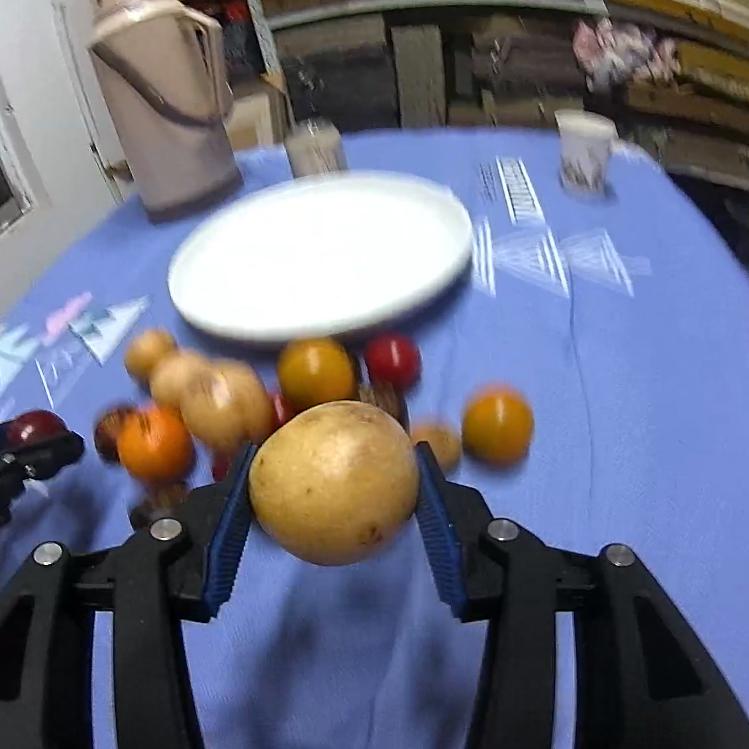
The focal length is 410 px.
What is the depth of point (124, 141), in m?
0.45
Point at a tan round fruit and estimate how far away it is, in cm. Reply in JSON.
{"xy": [333, 482], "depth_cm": 8.9}
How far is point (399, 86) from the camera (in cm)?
116.6
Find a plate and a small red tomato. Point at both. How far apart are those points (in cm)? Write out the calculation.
Plate: pixel (337, 251), depth ≈ 35.2 cm
Small red tomato: pixel (392, 356), depth ≈ 22.6 cm
Gap across the image ≈ 9.5 cm
Depth gap = 35.2 - 22.6 = 12.6 cm
Straight-line distance = √(gap across the image² + depth gap²) = √(9.5² + 12.6²) = 15.8 cm
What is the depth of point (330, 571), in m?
0.17
